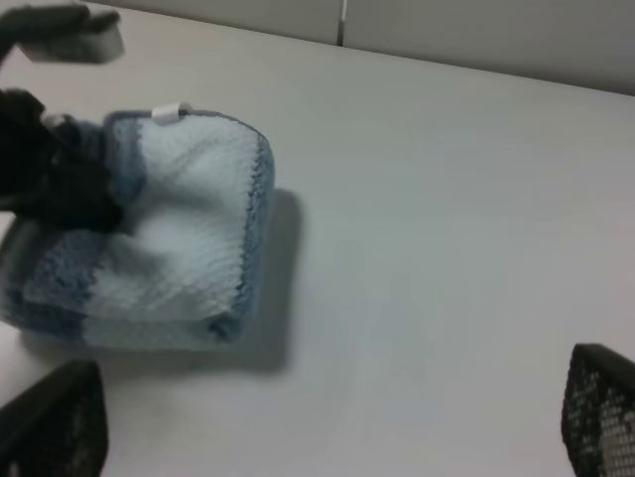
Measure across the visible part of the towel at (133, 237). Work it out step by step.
True size: about 16.2 cm
Opposite edges: (119, 348), (150, 118)
Apparent size = sqrt((150 - 119)^2 + (348 - 118)^2) = 232 px
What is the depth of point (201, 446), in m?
0.377
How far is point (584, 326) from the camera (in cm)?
45.7
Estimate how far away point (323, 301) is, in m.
0.454
